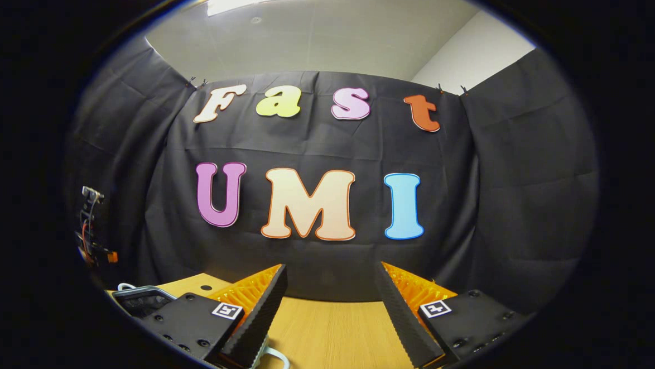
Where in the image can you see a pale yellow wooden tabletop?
(333,338)

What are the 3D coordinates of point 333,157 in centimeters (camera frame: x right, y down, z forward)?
(2.7, -13.0, 73.7)

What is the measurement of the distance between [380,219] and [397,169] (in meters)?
0.255

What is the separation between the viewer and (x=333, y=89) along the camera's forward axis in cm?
85.8

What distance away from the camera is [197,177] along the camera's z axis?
690 millimetres

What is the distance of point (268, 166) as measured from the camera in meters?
0.711

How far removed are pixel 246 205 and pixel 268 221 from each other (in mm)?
118

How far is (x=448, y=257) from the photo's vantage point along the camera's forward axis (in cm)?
68.0

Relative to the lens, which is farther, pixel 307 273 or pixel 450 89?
pixel 450 89

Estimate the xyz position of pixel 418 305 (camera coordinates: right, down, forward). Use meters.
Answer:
(0.055, 0.084, 0.074)

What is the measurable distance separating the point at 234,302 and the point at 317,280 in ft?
2.093

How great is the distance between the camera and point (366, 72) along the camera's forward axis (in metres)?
2.029

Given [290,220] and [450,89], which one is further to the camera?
[450,89]

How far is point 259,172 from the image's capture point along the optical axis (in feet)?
2.300

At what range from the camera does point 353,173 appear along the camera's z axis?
0.717 meters

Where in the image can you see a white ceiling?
(333, 31)

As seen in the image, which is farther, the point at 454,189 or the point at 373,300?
the point at 454,189

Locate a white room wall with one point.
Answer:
(472,54)

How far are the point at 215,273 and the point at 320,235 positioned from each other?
1.949 feet

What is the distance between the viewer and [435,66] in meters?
1.363
